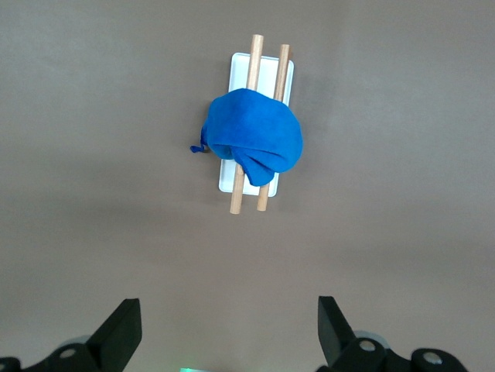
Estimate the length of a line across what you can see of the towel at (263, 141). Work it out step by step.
True size ≈ 15.6 cm
Edge pixels: (209, 111), (297, 160)
Size in pixels = √((297 - 209)² + (160 - 111)²) = 101 px
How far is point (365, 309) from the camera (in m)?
0.619
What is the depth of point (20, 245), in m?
0.557
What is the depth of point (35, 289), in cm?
57.7
